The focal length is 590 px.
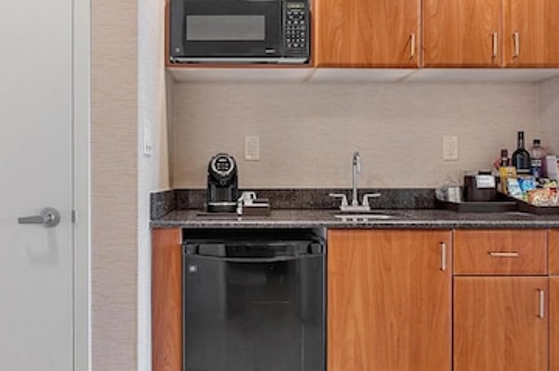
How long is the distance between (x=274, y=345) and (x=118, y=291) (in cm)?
64

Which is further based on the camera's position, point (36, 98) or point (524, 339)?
point (524, 339)

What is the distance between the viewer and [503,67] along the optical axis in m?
2.63

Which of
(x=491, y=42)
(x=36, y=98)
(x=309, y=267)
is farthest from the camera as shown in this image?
(x=491, y=42)

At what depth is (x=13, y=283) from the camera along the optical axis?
5.89 feet

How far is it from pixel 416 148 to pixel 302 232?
1009 mm

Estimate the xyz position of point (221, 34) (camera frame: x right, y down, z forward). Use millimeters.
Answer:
(-249, -640, 2482)

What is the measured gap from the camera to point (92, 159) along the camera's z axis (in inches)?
71.4

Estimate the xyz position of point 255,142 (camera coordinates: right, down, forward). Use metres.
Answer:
(-0.12, -0.21, 2.87)

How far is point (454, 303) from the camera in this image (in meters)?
2.24

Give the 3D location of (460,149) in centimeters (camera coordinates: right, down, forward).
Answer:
(88, -18, 295)

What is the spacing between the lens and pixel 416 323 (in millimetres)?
2227

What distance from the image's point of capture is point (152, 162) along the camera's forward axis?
87.1 inches

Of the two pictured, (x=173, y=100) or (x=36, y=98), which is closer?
(x=36, y=98)

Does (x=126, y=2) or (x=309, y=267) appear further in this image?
(x=309, y=267)

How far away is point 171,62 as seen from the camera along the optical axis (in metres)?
2.50

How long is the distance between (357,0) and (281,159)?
2.68ft

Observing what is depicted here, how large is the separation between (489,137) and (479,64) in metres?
0.48

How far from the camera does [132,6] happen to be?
5.95 ft

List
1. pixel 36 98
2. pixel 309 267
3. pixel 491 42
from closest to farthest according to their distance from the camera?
pixel 36 98, pixel 309 267, pixel 491 42

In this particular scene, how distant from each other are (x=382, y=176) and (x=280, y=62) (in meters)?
0.80

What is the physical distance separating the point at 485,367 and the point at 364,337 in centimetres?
46

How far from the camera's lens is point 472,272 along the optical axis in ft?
7.35
